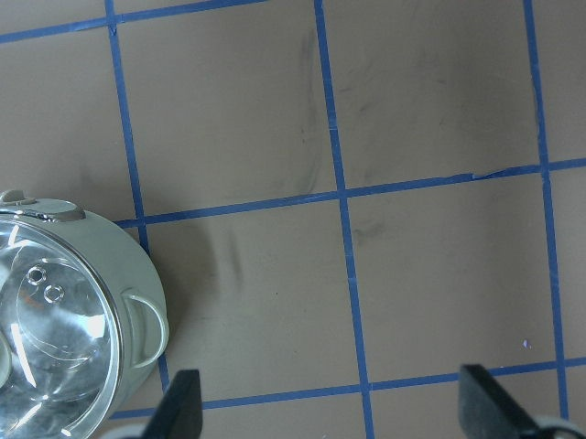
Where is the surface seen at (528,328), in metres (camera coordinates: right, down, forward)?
(0.275, 0.134, 0.505)

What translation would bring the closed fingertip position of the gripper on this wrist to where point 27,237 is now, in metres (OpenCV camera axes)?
(-0.257, -0.041, 0.224)

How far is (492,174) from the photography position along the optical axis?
49.2 centimetres

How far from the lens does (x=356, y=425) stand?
52.0 cm

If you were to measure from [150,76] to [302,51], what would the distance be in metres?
0.180

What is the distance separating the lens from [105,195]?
507mm

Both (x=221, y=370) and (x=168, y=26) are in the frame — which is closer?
(x=168, y=26)

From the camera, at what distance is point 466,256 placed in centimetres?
50.0

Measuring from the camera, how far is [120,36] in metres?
0.491

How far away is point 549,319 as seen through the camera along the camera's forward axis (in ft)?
1.651

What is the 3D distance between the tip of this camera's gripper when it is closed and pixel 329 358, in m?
0.374

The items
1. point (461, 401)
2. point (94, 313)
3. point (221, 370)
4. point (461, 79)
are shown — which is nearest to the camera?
point (461, 401)

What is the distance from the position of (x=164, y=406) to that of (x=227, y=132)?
411 millimetres

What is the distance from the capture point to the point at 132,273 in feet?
1.405

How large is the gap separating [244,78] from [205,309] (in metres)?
0.280

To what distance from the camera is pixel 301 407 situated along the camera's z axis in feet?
1.707

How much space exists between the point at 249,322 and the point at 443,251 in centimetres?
24.7

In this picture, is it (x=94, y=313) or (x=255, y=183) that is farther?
(x=255, y=183)

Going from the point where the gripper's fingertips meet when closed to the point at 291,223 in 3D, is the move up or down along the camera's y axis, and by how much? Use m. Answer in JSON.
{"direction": "up", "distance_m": 0.052}

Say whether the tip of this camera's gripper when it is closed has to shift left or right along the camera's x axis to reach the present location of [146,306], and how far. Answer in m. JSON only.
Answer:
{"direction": "left", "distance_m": 0.160}

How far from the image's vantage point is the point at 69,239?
383mm

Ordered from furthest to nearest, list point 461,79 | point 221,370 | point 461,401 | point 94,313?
point 221,370 > point 461,79 > point 94,313 > point 461,401

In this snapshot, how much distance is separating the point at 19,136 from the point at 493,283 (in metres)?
0.592

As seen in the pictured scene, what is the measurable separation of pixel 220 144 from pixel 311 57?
14.7 centimetres

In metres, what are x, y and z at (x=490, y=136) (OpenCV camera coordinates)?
(0.221, -0.093, 0.489)

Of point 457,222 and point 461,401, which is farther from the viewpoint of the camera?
point 457,222

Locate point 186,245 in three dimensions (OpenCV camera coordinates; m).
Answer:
(-0.135, 0.035, 0.509)
